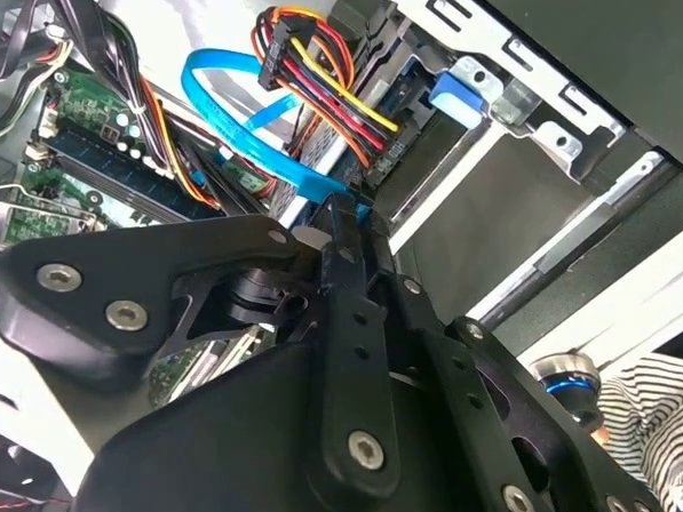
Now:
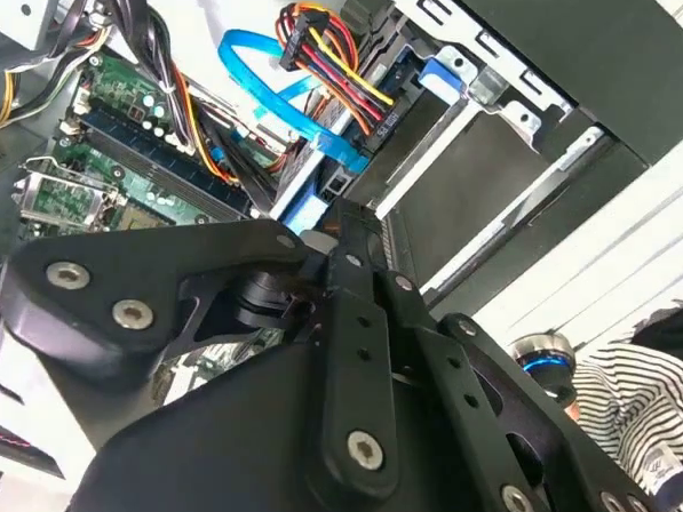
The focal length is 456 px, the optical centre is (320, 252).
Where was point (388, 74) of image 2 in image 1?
[390, 91]
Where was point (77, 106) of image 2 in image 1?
[42, 129]
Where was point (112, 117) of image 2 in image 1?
[84, 138]
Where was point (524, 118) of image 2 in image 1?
[561, 141]
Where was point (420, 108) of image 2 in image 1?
[431, 133]
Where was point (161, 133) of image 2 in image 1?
[138, 154]
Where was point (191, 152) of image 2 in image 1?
[171, 176]
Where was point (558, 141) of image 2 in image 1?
[605, 169]
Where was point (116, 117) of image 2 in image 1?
[87, 138]
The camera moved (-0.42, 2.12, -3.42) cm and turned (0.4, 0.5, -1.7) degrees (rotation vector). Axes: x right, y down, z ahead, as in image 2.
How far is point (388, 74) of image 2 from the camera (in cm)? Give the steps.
In image 1: (390, 91)
Lens distortion: small
With the camera's turn undone = (390, 91) rotated by (-0.4, -0.5, 1.7) degrees = (390, 97)
Disparity in y = 97 - 74 = 23 px
Pixels from centre = 97 - 252 = -155 px
Depth = (focal length · move down - pixels from centre · move ahead) / disparity = (456 · 2.12 - (-155) · (-3.42)) / 23 = (966.72 - 530.1) / 23 = 436.62 / 23 = 19.0 cm
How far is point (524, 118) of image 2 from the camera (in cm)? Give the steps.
In image 1: (561, 141)
Lens distortion: small
With the camera's turn undone = (561, 141) rotated by (-0.4, -0.5, 1.7) degrees = (559, 152)
Disparity in x = 559 - 524 = 35 px
Pixels from centre = 559 - 320 = 239 px
Depth = (focal length · move right - pixels from centre · move ahead) / disparity = (456 · (-0.42) - 239 · (-3.42)) / 35 = (-191.52 - (-817.38)) / 35 = 625.86 / 35 = 17.9 cm
